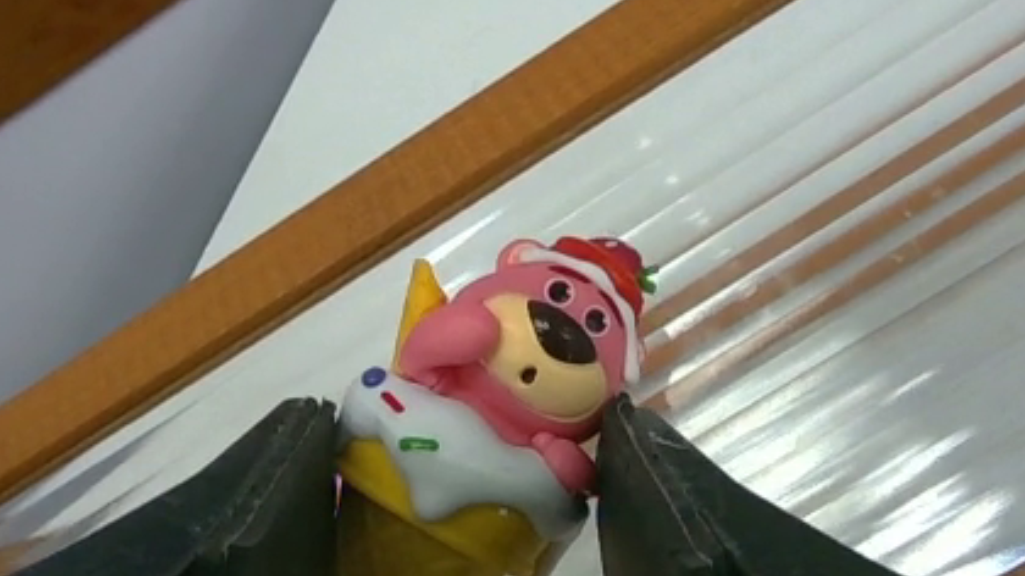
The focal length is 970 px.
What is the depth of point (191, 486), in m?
0.104
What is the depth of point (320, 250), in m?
0.196
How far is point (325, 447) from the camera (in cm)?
13.5
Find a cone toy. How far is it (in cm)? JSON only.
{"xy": [464, 469], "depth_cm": 13.2}
